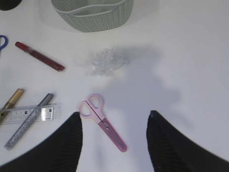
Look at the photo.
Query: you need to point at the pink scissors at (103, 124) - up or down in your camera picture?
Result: down
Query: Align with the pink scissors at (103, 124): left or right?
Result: left
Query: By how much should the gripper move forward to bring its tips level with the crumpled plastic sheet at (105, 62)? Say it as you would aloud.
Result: twenty-five centimetres
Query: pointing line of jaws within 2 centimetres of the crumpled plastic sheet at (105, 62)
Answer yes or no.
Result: no
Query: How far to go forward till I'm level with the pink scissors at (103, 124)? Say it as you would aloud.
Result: seventeen centimetres
